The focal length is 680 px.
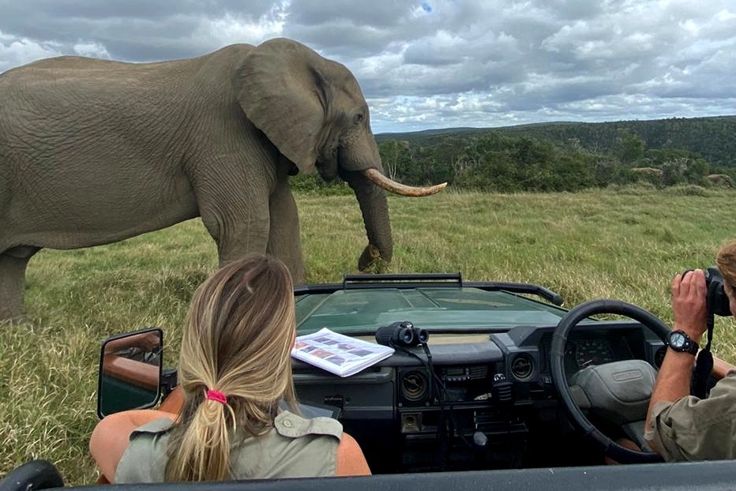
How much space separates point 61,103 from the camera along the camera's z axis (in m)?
5.78

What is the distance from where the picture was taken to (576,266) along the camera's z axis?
27.3 feet

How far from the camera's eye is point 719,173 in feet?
124

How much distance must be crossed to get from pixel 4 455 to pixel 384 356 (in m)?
2.21

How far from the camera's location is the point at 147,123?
19.5 feet

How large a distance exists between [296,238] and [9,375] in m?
3.16

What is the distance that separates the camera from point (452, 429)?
246 centimetres

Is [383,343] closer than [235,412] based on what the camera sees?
No

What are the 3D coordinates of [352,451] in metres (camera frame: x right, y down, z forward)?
(-0.03, 0.43, 1.45)

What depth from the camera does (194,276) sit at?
809 centimetres

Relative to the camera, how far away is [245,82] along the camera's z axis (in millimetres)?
5950

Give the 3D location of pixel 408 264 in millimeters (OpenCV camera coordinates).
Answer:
(509, 230, 8493)

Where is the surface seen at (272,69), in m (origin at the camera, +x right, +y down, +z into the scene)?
(-0.84, -1.56, 5.97)

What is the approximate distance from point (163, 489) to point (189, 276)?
7420mm

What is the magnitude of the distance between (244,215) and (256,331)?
15.1 ft

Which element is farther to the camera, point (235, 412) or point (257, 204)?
point (257, 204)

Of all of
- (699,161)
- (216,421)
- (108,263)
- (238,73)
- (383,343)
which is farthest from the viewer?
(699,161)

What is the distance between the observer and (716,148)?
73858mm

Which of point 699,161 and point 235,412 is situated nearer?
point 235,412

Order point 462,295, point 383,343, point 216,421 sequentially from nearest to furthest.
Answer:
point 216,421, point 383,343, point 462,295

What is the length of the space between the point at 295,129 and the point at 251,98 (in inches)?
18.3

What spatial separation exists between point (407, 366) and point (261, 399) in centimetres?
103

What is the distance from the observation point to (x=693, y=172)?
112 feet
